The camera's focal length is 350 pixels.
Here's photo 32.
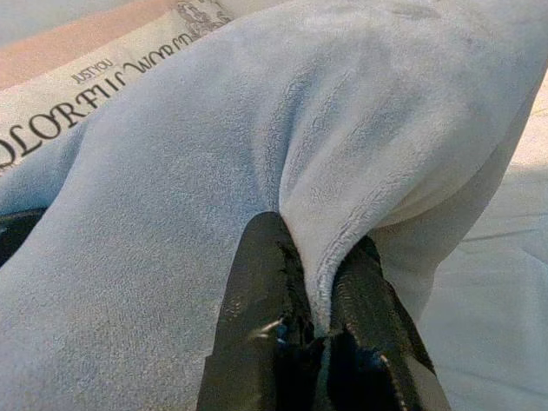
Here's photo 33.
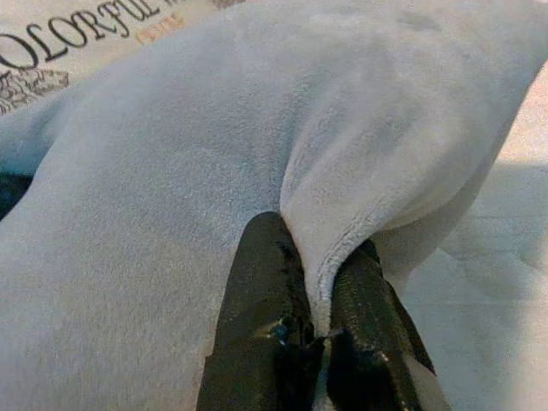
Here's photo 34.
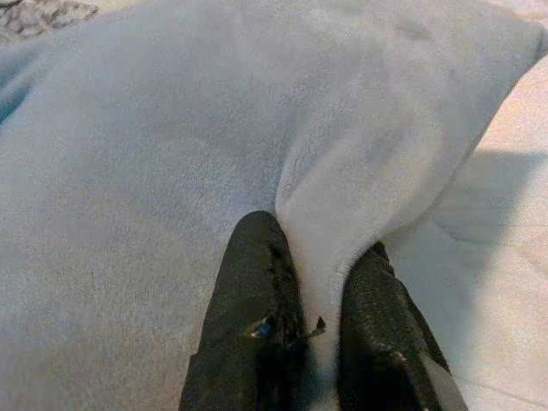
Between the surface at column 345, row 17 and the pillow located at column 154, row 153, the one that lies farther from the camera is the surface at column 345, row 17.
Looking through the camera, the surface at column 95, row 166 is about 106mm away.
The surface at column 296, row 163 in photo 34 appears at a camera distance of 100mm.
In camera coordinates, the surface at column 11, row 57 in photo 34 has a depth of 135mm.
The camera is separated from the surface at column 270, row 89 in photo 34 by 115mm.
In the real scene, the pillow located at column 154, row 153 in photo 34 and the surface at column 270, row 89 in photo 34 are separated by 42mm, point to point.
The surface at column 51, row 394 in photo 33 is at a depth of 70mm.
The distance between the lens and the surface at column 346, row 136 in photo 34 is 101mm.
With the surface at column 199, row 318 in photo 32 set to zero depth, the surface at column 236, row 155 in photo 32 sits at 25mm.
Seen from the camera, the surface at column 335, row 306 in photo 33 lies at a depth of 64mm.
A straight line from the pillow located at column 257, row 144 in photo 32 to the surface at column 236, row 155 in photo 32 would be 7mm long.
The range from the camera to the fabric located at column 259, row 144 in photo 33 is 107mm.
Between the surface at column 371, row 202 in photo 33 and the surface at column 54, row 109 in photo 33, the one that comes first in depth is the surface at column 371, row 202 in photo 33.
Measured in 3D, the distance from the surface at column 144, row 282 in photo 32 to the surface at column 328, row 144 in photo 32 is 58mm.
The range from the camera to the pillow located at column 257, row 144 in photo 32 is 107mm.
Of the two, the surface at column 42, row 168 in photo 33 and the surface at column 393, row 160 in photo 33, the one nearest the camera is the surface at column 393, row 160 in photo 33.
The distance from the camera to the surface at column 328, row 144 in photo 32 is 91mm.
